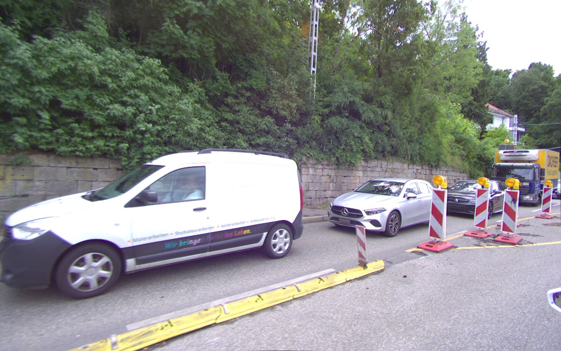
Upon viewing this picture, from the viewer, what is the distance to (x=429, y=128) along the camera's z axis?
1863 cm

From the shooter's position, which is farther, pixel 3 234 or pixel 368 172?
pixel 368 172

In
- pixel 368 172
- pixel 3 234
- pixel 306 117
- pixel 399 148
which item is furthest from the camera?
pixel 399 148

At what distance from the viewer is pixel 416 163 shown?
16.7 meters

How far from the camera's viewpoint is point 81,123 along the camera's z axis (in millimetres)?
6582

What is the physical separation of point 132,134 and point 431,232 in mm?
7291

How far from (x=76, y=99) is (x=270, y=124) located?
18.6 feet

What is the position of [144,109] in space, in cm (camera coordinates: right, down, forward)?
(-337, -159, 702)

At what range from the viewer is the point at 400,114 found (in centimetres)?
1544

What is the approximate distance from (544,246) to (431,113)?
13.8 meters

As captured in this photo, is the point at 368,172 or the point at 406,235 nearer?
the point at 406,235

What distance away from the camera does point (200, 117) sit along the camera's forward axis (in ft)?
28.2

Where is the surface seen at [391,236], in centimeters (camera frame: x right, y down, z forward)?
(270, 139, 711)

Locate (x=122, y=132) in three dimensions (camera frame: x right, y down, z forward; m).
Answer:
(-3.81, -1.02, 6.86)

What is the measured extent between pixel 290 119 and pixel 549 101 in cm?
7597

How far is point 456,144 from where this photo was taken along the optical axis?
22.0m

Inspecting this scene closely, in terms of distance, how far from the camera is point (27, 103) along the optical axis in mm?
5732

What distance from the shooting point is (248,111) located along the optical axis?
10057 mm

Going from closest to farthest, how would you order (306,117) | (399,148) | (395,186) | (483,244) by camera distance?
(483,244), (395,186), (306,117), (399,148)

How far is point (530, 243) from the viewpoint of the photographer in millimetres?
6781

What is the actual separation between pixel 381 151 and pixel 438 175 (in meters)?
7.01

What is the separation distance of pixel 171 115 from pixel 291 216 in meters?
4.43

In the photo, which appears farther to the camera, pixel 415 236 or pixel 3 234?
pixel 415 236
